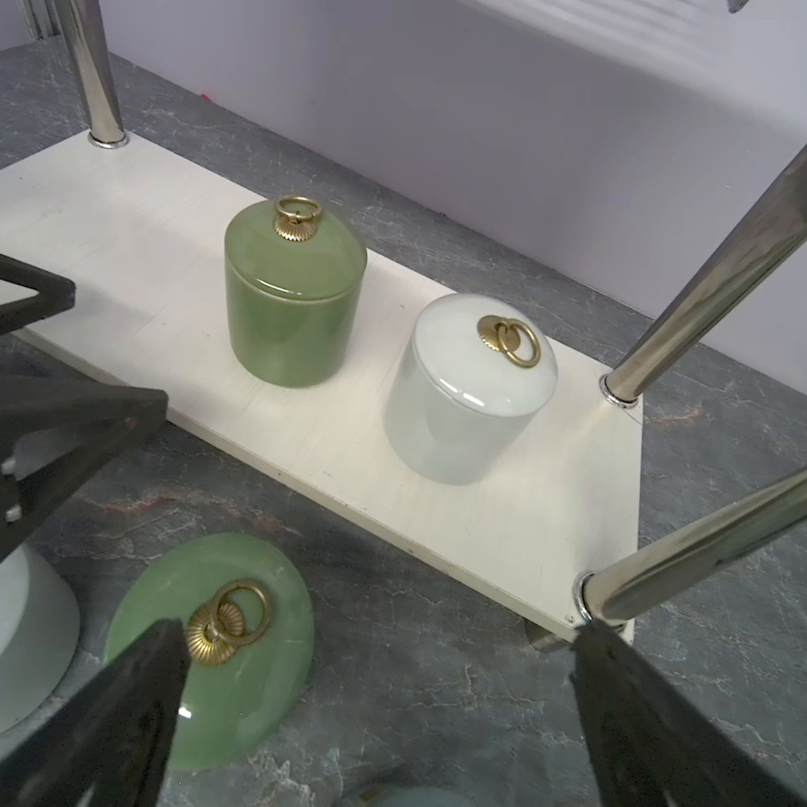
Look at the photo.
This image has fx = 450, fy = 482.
For 'the gripper does not have the green canister on its ___ side' to be inaccurate in the camera view, which word goes in the blank, right or left?

Left

Quick one, camera's view: which side of the green canister is farther from the gripper, left or right?

Left

